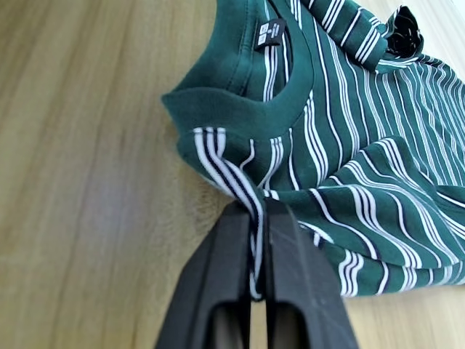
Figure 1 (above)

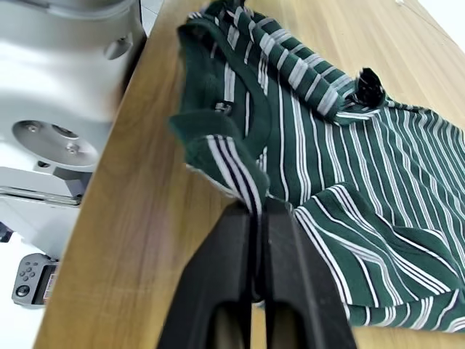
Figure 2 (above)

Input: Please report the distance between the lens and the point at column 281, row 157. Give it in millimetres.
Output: 176 mm
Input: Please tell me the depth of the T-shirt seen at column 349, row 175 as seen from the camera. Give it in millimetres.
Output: 203 mm
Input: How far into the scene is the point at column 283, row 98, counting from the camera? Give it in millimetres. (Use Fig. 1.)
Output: 137 mm
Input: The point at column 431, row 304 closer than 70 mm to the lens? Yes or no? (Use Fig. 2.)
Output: No
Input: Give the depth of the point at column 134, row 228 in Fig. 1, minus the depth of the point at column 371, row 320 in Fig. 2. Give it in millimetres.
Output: -45 mm
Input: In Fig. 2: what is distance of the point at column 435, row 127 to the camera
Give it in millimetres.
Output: 336 mm
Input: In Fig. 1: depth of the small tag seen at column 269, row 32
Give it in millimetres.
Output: 148 mm
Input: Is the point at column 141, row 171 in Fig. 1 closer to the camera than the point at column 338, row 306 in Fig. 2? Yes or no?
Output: No
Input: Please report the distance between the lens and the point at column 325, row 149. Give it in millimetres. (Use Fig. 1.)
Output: 143 mm
